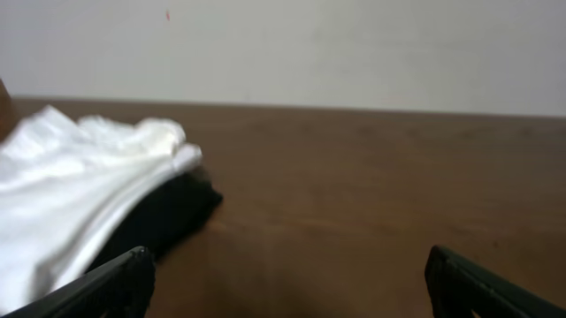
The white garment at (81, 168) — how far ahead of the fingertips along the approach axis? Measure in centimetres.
16.1cm
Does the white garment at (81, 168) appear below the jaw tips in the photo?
No
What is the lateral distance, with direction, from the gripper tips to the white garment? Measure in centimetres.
Left by 18.8cm
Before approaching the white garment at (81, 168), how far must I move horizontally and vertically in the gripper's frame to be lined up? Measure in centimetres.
Left by 18.8cm, down by 5.1cm
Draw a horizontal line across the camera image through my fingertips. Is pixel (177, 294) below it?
Yes
